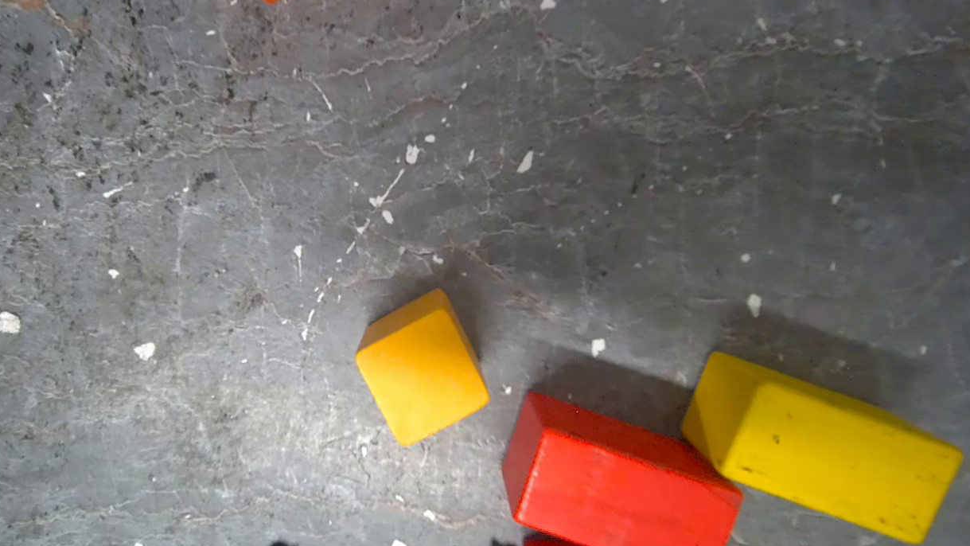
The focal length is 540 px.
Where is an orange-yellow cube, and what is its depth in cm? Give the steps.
Pixel: (422, 367)
Edges: (371, 393), (470, 344)
Span in pixels = √((470 − 371)² + (393 − 344)²) = 110 px
Real span ≈ 3.1 cm
Depth = focal length × real span ÷ span in pixels = 540 × 3.1 ÷ 110 = 15.2 cm
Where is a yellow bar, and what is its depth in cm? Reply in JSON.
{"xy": [822, 445], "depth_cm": 15.0}
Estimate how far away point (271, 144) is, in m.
0.175
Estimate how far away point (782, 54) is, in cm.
16.1
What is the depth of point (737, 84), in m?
0.164
